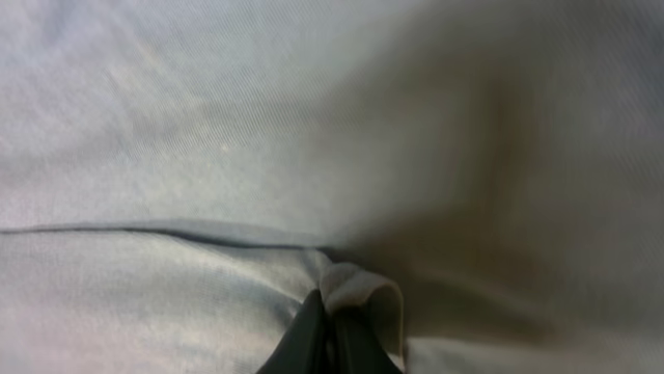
distance from the point at x=632, y=244 to the point at x=525, y=57? (in inches)
Answer:
2.0 inches
Give me the range from the camera to the point at x=580, y=108. (in inches)
Answer:
3.0 inches
What's the camera's distance to the point at x=261, y=219? (in inches)
Answer:
4.3 inches
Which is closest to the camera between the point at x=525, y=57 and the point at x=253, y=193?
Answer:
the point at x=525, y=57
What distance is the point at x=213, y=346 from the camera at? (in inches)
Answer:
5.0 inches
